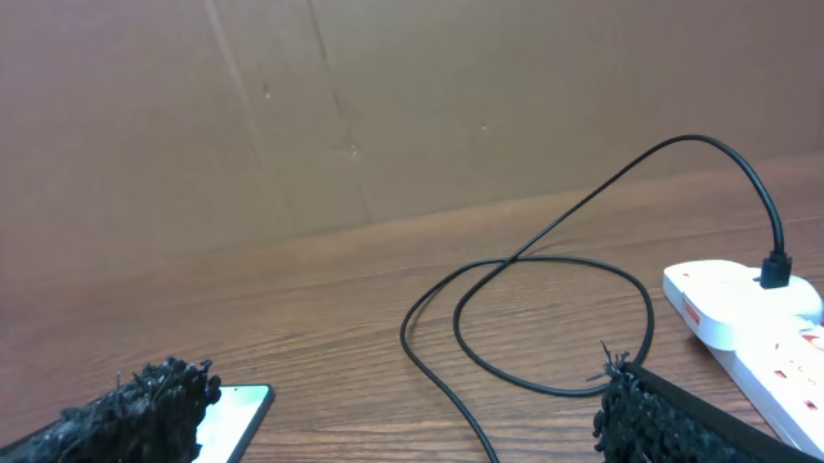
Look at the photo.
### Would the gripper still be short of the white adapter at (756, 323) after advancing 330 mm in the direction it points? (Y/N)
N.

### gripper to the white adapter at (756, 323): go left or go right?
Right.

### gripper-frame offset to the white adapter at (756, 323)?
Right 214 mm / down 87 mm / forward 138 mm.

